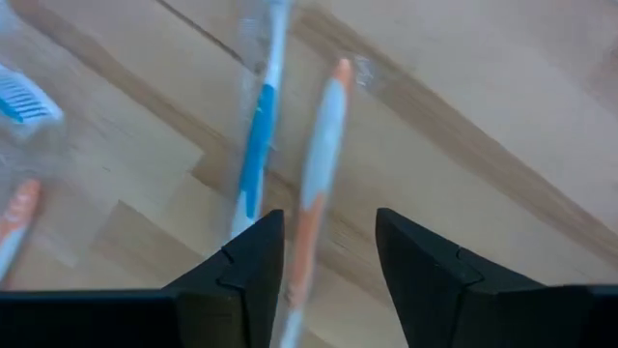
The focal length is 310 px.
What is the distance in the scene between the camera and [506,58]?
148 mm

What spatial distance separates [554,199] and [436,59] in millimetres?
90

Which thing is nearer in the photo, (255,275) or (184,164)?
(255,275)

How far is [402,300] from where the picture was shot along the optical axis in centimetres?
8.7

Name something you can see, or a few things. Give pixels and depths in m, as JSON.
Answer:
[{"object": "orange-handled toothbrush", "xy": [311, 193], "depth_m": 0.152}]

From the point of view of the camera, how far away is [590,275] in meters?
0.157

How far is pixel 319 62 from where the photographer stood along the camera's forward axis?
0.148 m

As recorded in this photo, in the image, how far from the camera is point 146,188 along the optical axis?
0.151m

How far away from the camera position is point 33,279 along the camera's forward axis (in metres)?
0.154

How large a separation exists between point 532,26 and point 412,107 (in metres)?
0.068

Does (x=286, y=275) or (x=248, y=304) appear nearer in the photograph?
(x=248, y=304)

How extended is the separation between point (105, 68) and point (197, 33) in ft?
0.152

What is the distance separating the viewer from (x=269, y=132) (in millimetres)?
145

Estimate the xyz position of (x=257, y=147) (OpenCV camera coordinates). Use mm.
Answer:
(-23, -11, 144)

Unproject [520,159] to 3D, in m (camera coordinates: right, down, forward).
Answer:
(0.104, -0.006, 0.152)

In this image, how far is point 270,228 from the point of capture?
0.286ft

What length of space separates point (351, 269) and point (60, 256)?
0.472ft
